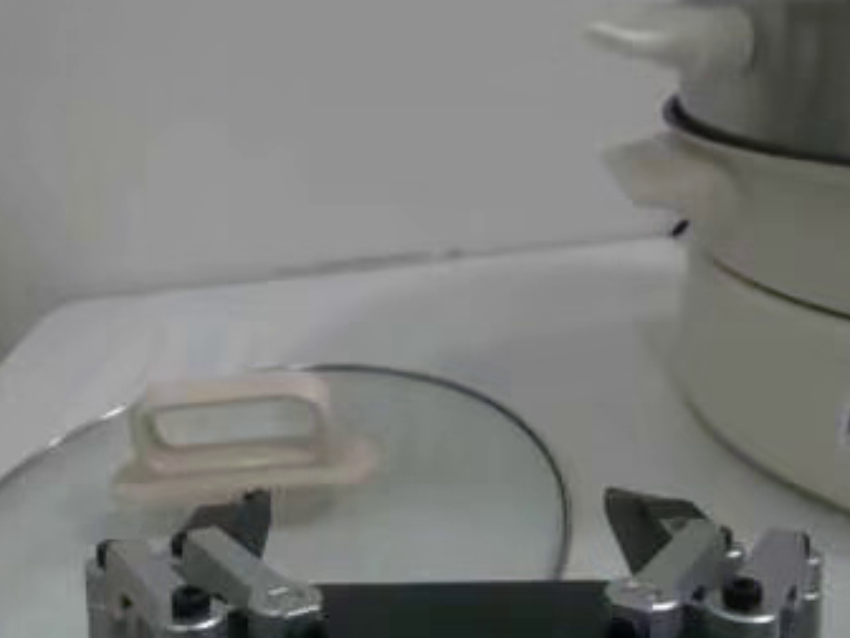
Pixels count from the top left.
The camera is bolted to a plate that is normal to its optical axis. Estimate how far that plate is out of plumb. 24°
